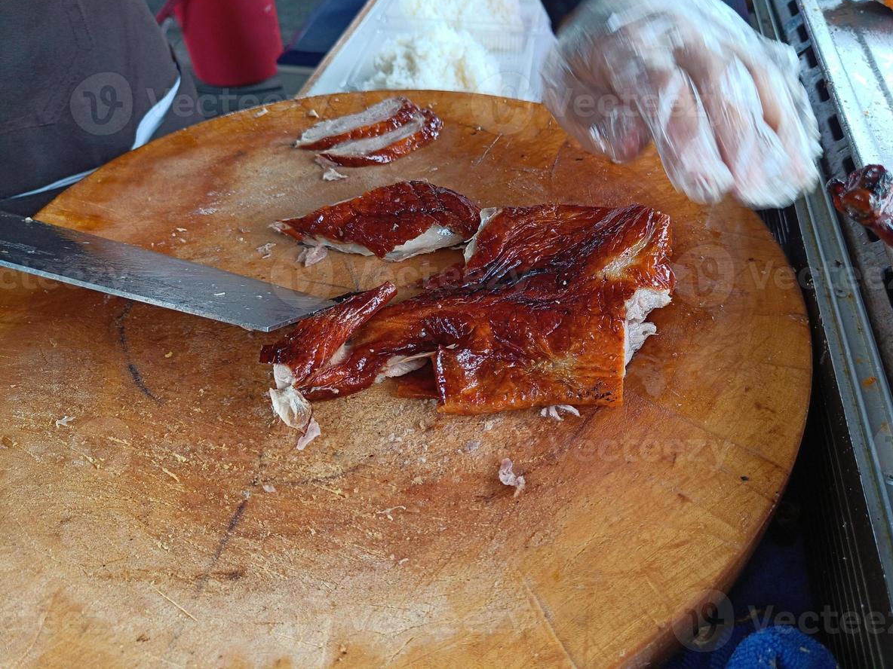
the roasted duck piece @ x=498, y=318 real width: 0.094 m
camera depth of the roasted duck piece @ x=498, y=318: 0.439 m
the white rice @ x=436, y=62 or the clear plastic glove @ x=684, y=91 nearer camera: The clear plastic glove
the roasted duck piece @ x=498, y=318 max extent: 0.196 m
